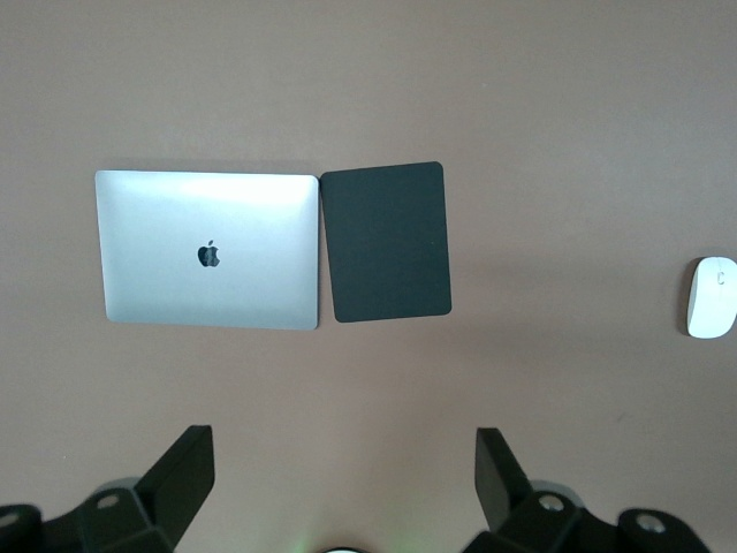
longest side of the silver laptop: 30.3 cm
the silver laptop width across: 20.9 cm
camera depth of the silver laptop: 61.0 cm
